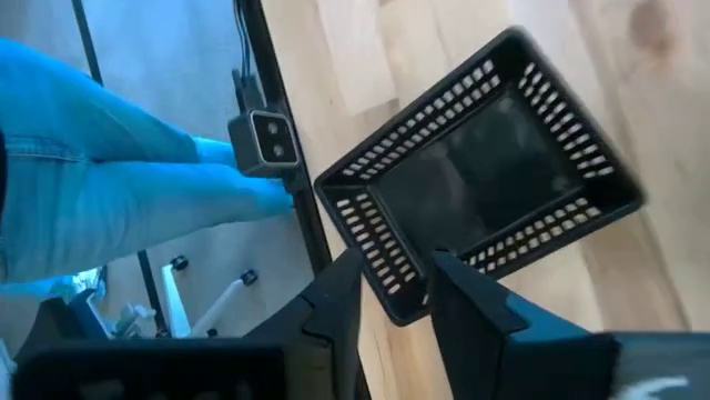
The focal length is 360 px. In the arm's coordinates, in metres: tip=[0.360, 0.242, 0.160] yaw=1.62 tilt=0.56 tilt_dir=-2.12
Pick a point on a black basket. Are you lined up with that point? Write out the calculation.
Black basket: pixel (488, 183)
Going straight down, the gripper lands at: (483, 216)
Gap right in the picture ≈ 0.003 m
Gap up in the picture ≈ 0.023 m
Picture right, in the arm's axes = (cos(yaw), sin(yaw)) = (cos(1.62), sin(1.62)) = (-0.049, 0.999)
Picture up, in the arm's axes = (-sin(yaw), cos(yaw)) = (-0.999, -0.049)
Move = gap right × picture right + gap up × picture up = 0.003 × (-0.049, 0.999) + 0.023 × (-0.999, -0.049) = (-0.023, 0.002) m
Target = tip + move = (0.360, 0.242) + (-0.023, 0.002) = (0.337, 0.244) m
Distance to move = √((-0.023)² + 0.002²) = 0.023 m
Lined up (within 0.02 m)? 0.023 ≥ 0.02, so no
